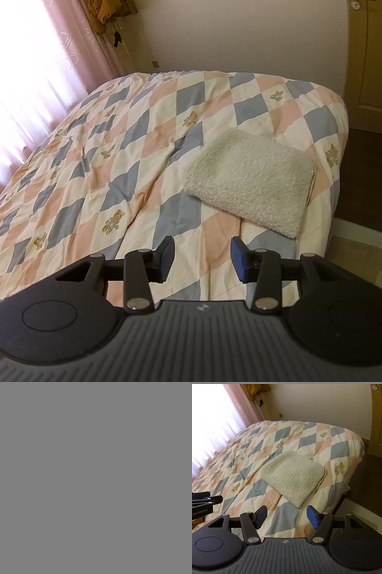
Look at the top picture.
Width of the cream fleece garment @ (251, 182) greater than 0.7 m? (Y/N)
N
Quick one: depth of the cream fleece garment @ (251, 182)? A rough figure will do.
47 cm
